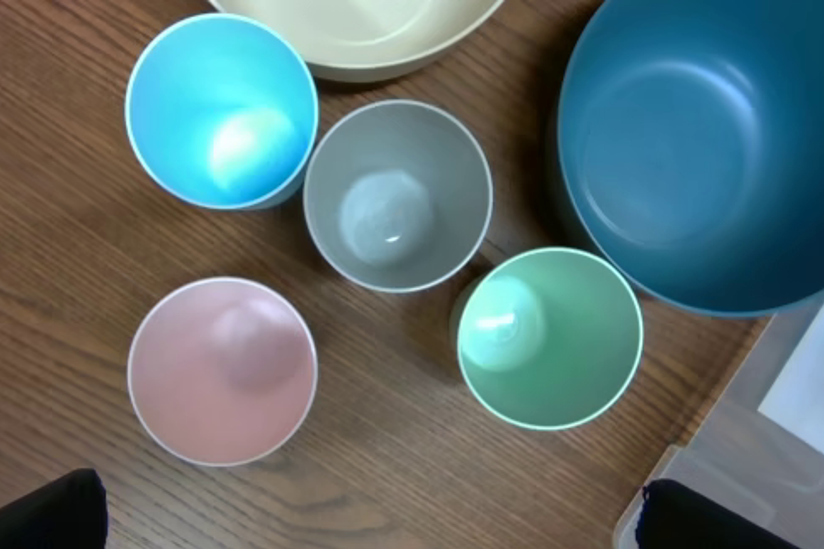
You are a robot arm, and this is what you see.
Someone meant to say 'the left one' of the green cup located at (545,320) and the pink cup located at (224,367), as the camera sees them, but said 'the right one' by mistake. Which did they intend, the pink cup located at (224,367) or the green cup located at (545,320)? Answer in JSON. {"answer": "the pink cup"}
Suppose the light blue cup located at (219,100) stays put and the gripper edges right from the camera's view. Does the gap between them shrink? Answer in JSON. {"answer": "no"}
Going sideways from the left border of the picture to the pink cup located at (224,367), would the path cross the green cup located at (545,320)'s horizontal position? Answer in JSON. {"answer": "no"}
